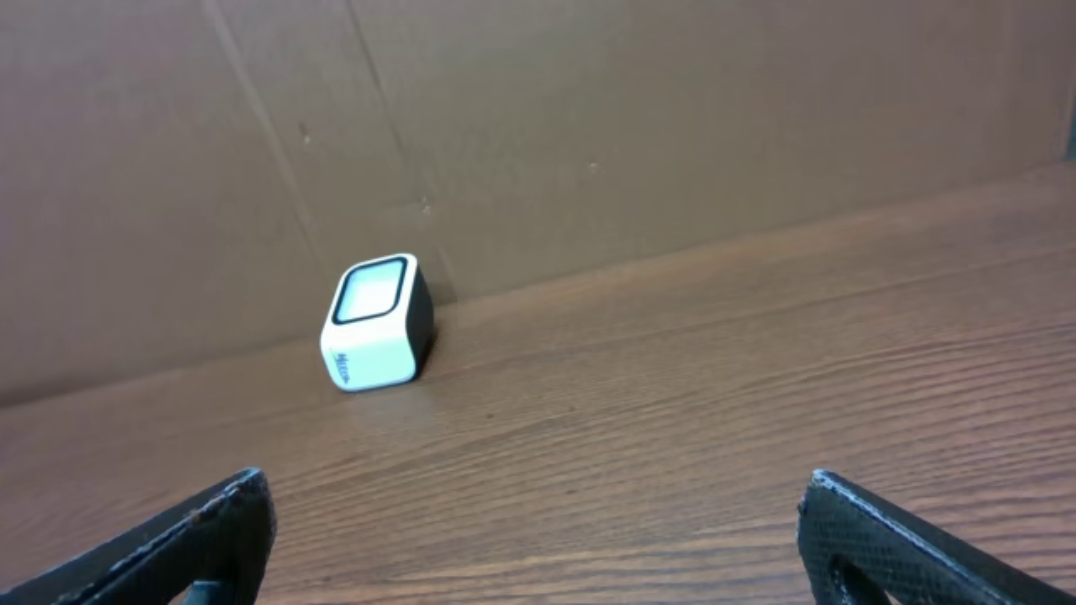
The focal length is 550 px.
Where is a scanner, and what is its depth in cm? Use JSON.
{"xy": [377, 323], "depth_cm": 51.7}
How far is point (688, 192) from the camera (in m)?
0.60
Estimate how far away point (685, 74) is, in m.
0.54
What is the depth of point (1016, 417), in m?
0.30
